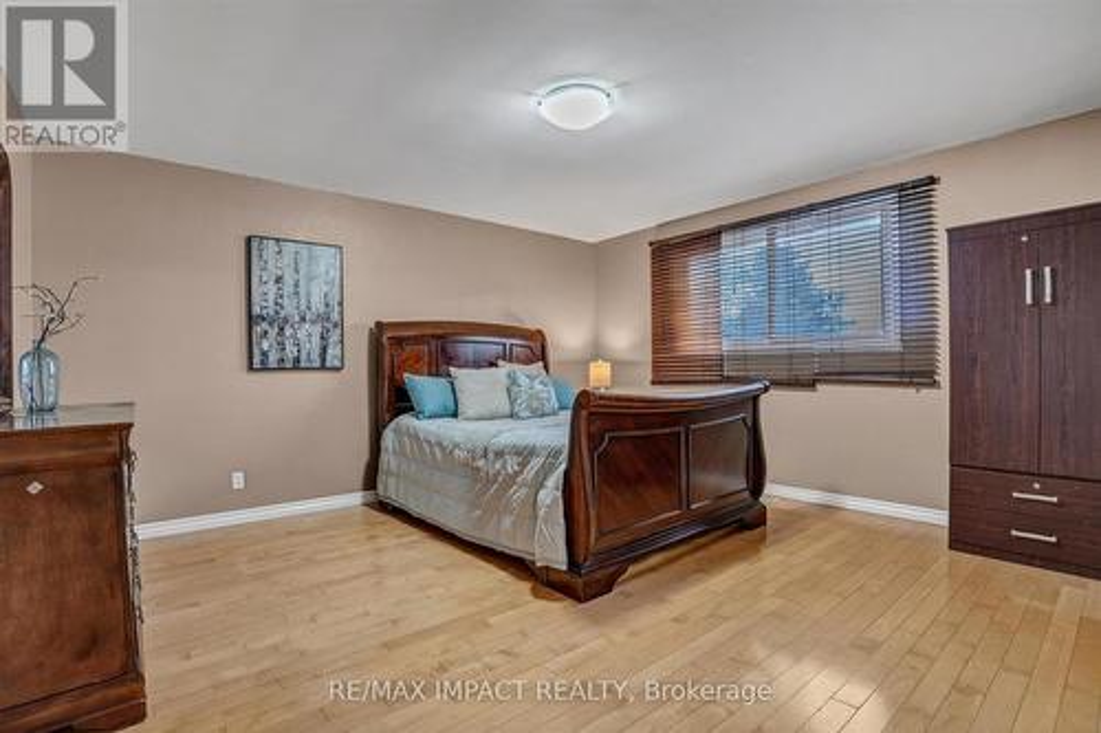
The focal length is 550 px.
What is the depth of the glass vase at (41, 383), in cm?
200.8
